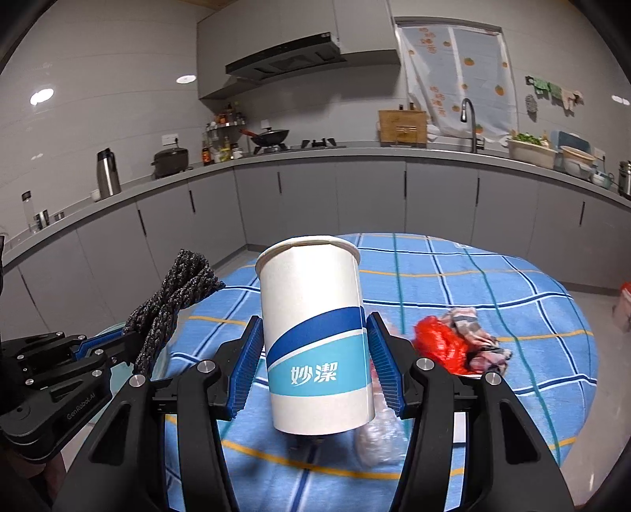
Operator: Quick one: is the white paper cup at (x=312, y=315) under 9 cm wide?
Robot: yes
